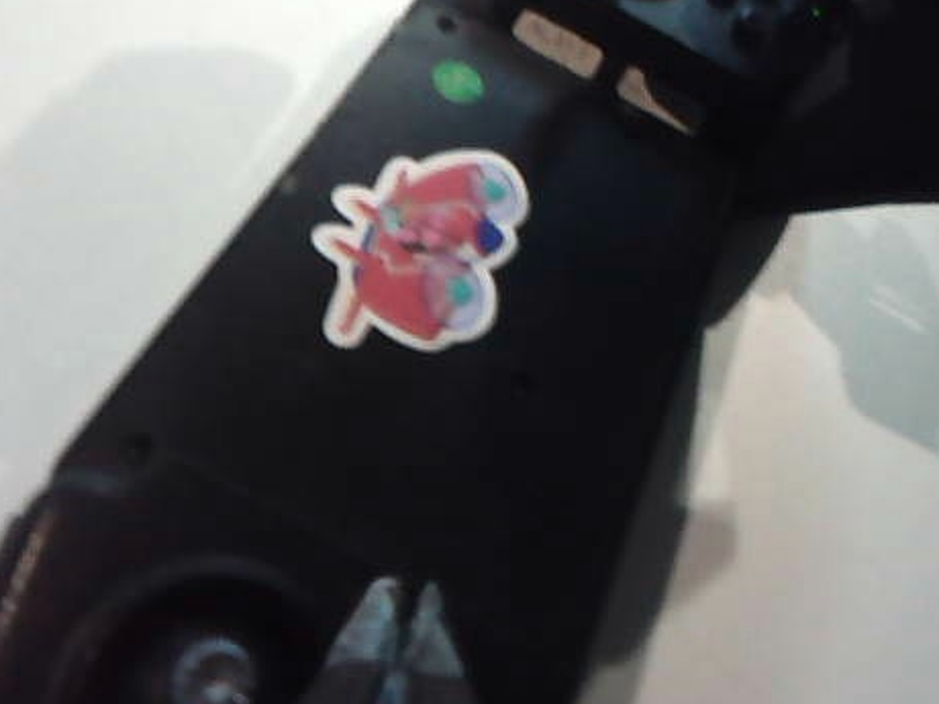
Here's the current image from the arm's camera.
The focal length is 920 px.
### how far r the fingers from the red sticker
78 mm.

